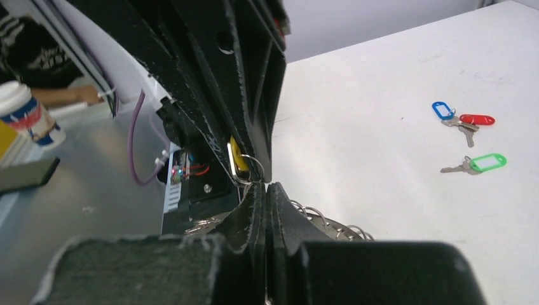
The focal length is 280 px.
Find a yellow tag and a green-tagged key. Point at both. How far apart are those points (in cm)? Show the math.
Yellow tag: pixel (238, 159), depth ≈ 15.1 cm
Green-tagged key: pixel (487, 162), depth ≈ 38.8 cm
Gap across the image ≈ 32.9 cm
Depth gap = 38.8 - 15.1 = 23.7 cm
Straight-line distance = √(gap across the image² + depth gap²) = √(32.9² + 23.7²) = 40.5 cm
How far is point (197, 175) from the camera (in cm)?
48.0
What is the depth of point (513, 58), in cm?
52.8
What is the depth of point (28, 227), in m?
0.492
